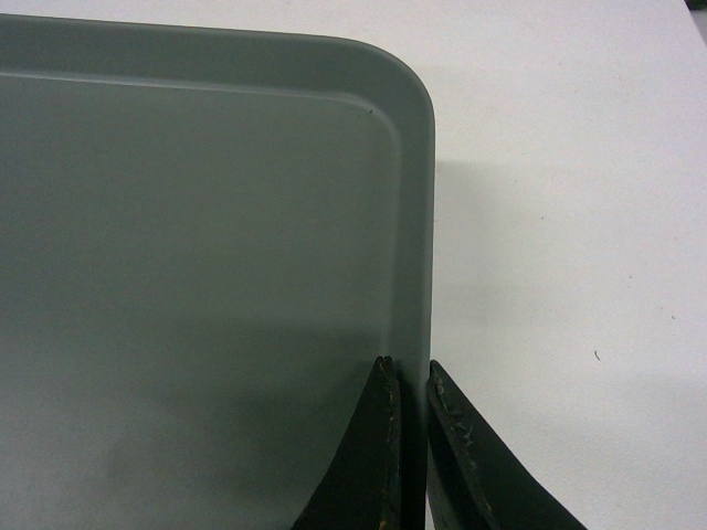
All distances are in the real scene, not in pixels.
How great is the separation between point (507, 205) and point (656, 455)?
10.7cm

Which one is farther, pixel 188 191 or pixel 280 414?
pixel 188 191

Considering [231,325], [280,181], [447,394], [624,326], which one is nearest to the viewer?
[447,394]

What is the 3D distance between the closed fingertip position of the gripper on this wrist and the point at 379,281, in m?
0.028

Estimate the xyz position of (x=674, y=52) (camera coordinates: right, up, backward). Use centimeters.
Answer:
(17.4, 12.3, -24.6)

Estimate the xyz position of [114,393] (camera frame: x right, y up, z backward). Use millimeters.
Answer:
(-59, -29, -105)

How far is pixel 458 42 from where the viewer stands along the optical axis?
0.252m

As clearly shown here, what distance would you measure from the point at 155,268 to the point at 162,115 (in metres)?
0.056

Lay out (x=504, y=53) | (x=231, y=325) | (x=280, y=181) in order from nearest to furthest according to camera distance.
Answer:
(x=231, y=325), (x=280, y=181), (x=504, y=53)

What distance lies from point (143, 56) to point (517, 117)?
169mm

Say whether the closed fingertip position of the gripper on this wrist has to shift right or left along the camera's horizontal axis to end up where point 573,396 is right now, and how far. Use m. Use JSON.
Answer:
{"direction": "right", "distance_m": 0.066}

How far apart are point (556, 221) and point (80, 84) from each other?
18.7 centimetres

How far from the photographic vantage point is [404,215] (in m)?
0.121

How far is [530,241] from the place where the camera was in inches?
7.24

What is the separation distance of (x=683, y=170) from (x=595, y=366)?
0.374ft

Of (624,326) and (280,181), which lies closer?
(280,181)

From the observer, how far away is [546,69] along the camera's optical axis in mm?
238

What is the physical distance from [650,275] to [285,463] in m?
0.161

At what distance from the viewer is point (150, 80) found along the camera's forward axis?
0.146 m

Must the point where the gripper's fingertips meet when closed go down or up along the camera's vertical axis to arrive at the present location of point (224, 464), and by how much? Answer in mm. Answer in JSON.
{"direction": "down", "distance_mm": 20}

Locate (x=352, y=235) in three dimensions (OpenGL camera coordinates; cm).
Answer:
(-0.2, 1.1, -12.7)

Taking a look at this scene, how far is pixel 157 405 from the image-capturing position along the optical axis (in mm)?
104

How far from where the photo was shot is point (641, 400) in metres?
0.155

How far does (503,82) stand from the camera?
0.235 meters

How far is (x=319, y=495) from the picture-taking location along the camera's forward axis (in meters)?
0.063

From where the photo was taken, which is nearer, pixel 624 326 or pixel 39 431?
pixel 39 431

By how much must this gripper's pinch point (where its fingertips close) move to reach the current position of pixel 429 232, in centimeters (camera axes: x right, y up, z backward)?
(0.7, 3.2, -0.4)
